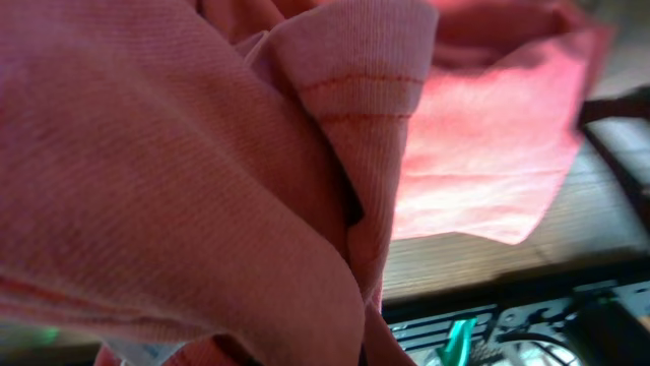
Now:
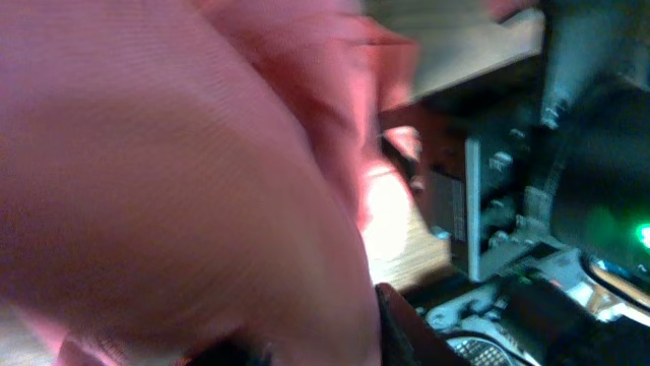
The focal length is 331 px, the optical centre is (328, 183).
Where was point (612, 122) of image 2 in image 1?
moved
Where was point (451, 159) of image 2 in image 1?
moved
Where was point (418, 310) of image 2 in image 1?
[492, 307]
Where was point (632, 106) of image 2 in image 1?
moved
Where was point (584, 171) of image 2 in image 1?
moved
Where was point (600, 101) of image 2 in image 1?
moved
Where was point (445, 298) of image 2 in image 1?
[522, 302]
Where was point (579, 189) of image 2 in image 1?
moved
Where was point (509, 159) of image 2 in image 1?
moved
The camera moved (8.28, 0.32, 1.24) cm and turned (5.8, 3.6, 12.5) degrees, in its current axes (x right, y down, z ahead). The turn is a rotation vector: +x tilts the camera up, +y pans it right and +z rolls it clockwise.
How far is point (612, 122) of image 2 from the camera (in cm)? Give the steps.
In image 1: it moved, so can't triangulate
Estimated depth ≈ 9.6 cm
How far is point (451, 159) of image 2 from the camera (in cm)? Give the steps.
In image 1: it moved, so can't triangulate
Estimated depth ≈ 11.3 cm
